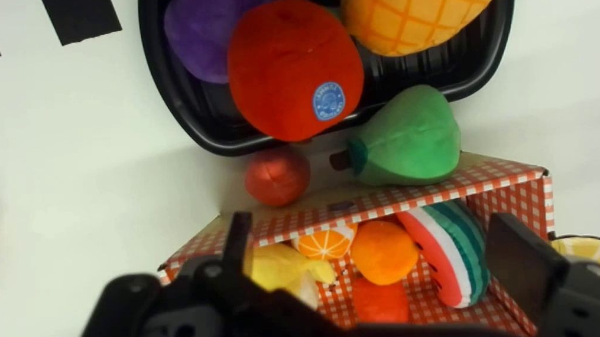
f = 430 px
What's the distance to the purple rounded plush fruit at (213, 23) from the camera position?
26.3 cm
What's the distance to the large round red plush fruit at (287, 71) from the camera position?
22.2 cm
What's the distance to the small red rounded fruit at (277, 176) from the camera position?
32.1 cm
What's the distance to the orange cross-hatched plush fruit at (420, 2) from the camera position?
24.3 cm
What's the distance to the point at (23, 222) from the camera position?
38.7 cm
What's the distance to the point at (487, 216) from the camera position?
34.3 cm
